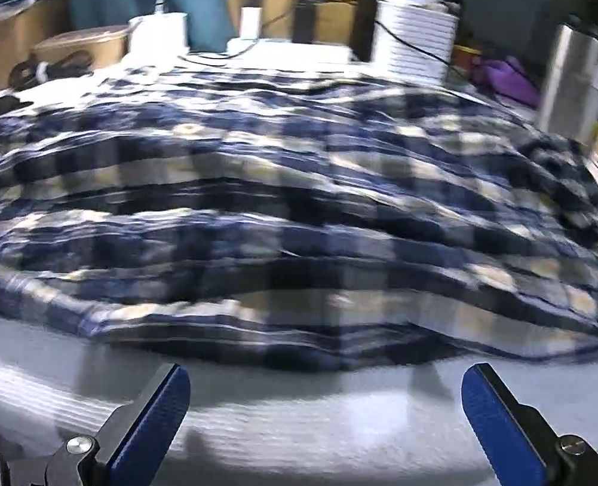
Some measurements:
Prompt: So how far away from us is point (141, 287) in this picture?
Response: 5.8 inches

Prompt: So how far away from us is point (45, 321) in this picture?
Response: 5.1 inches

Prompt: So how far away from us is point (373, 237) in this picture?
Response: 6.0 inches

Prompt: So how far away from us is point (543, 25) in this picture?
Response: 18.7 inches

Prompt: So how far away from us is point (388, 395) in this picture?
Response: 4.9 inches

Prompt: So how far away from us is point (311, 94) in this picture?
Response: 14.0 inches

